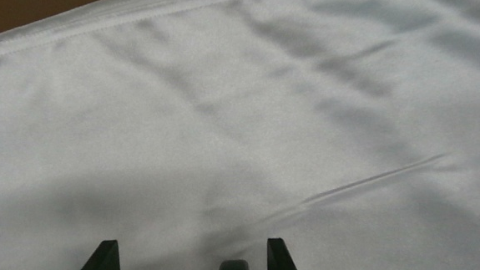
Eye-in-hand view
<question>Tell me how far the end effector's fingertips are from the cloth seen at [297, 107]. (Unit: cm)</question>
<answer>about 11.2 cm</answer>
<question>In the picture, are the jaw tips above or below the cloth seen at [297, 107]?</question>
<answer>below</answer>
